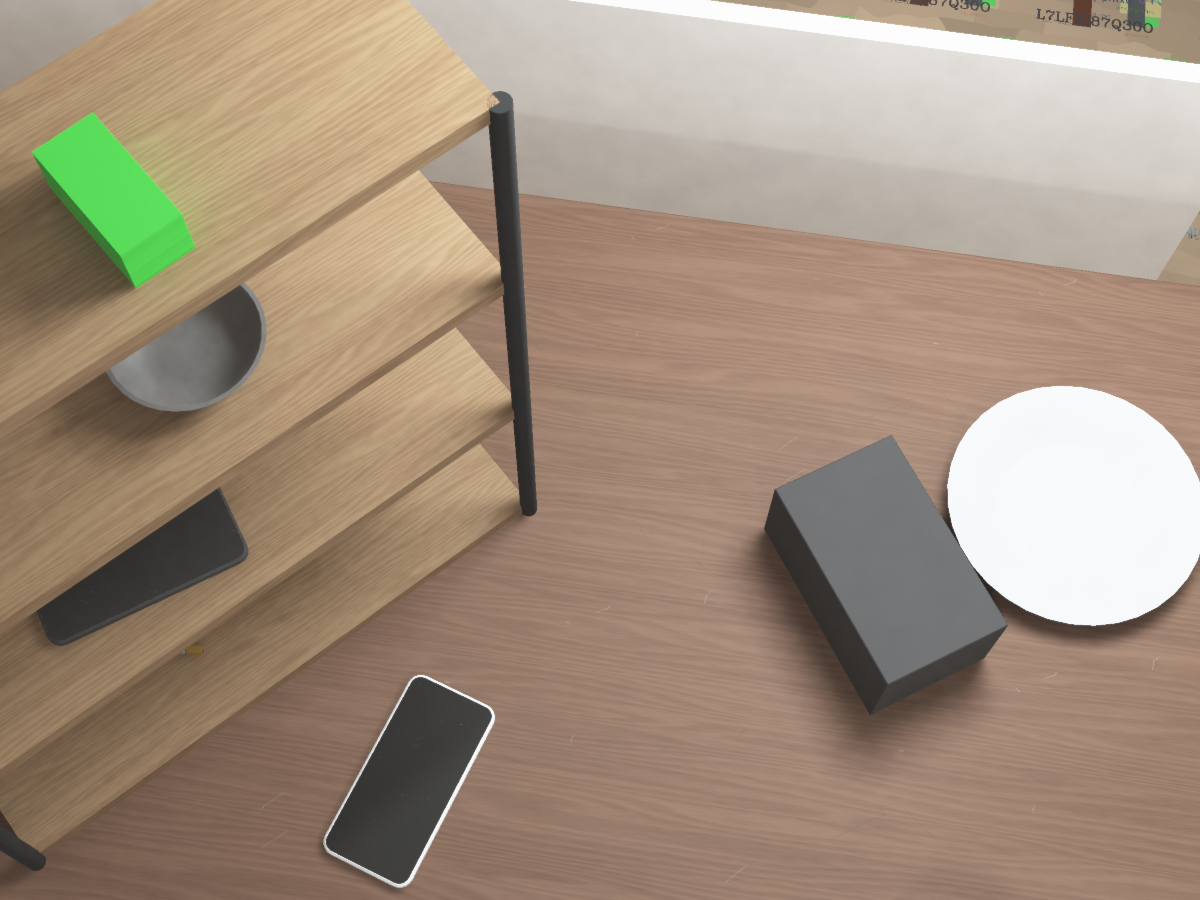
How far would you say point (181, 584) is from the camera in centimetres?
124.6

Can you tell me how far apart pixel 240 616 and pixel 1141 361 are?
2.693 ft

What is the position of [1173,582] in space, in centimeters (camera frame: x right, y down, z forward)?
(47.8, 11.1, 146.2)

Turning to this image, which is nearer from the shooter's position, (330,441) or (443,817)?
(330,441)

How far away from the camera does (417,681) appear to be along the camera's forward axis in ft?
4.71

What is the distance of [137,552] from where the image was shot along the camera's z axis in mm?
1255

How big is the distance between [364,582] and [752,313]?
426 millimetres

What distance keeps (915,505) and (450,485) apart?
0.39 m

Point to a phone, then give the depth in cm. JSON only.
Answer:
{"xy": [409, 781], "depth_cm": 140.3}

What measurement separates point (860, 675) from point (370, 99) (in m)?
0.68

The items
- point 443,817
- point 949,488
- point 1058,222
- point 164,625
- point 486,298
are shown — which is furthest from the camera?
point 1058,222

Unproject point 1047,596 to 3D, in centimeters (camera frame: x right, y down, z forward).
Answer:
(37.4, 12.3, 146.5)

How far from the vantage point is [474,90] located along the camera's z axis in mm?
957

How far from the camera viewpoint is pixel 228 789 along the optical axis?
140.7 cm

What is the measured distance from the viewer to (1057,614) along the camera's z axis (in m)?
1.45

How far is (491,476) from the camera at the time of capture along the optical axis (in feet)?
4.93

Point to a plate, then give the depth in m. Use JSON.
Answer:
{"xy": [1075, 505], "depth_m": 1.509}

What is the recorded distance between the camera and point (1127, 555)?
58.71 inches

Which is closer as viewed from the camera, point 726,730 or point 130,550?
point 130,550
